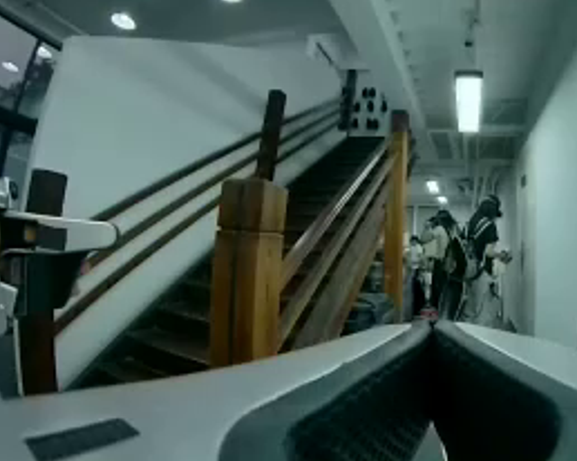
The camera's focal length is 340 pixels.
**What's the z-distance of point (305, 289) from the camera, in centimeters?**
I'd estimate 147.9 cm.

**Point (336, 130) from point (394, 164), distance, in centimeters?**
About 246.9 cm, straight-line.

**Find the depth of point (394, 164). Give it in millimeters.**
The camera is 2775 mm from point (394, 164).

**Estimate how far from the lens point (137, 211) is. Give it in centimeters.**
Depth: 242.2 cm.

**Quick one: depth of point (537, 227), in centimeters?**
It's about 220.7 cm away.

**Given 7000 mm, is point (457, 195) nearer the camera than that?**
yes

